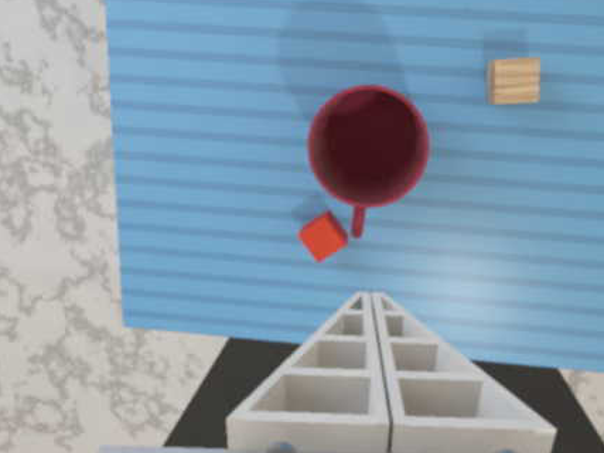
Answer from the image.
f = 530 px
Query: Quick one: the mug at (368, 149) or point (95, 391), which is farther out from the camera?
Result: Point (95, 391).
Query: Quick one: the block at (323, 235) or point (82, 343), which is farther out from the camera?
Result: Point (82, 343).
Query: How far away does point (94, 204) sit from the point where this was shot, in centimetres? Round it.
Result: 143 cm.
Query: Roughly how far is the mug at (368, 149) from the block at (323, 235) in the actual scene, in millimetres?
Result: 90 mm.
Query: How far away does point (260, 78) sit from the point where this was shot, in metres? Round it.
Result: 0.49 m.
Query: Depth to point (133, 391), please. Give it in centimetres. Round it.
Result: 157 cm.
